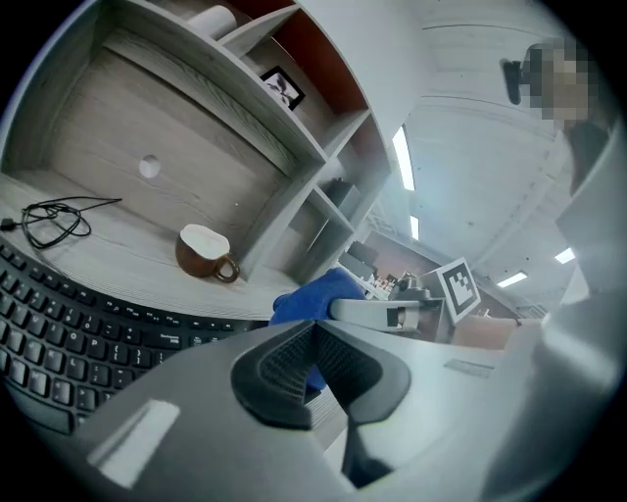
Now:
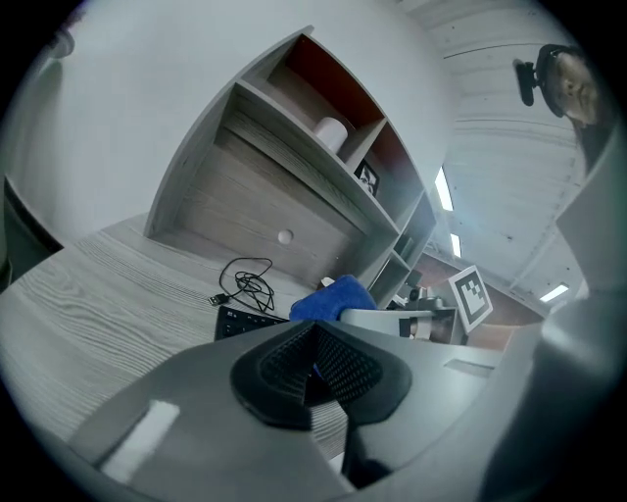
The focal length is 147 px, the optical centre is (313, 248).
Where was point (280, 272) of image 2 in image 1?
[142, 220]
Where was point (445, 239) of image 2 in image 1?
[404, 221]
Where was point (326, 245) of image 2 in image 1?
[214, 181]
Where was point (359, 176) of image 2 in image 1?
[263, 80]
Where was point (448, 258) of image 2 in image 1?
[406, 241]
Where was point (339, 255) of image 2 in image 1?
[239, 200]
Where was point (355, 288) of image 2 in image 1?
moved
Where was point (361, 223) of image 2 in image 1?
[272, 150]
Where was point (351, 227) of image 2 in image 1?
[256, 157]
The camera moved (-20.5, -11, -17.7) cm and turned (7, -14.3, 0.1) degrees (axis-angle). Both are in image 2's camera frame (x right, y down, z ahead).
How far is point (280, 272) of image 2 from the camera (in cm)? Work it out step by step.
Match in image 1: (142, 220)
Lens distortion: too large to triangulate
Depth ≈ 48.1 cm
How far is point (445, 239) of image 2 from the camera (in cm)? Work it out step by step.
Match in image 1: (404, 221)
Lens distortion: too large to triangulate
Depth ≈ 357.5 cm
